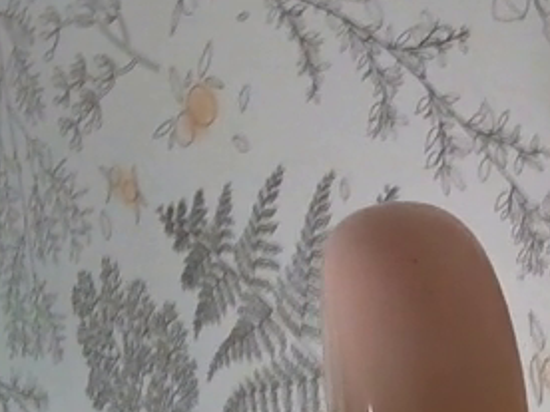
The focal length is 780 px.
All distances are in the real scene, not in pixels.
Point (274, 132) to point (180, 142), how far? Reply in plain English.
Answer:
About 3.9 cm, straight-line.
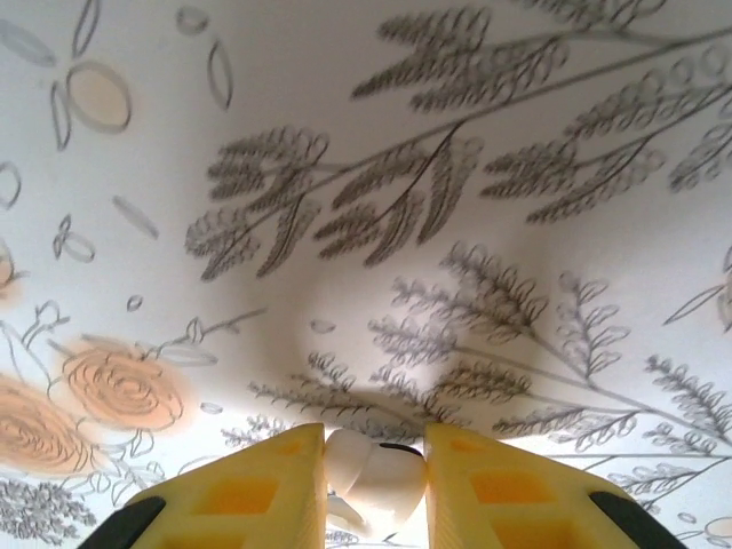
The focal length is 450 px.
Point (534, 517) to point (595, 403), how far? Reply in plain English.
Answer:
About 3.3 cm, straight-line.
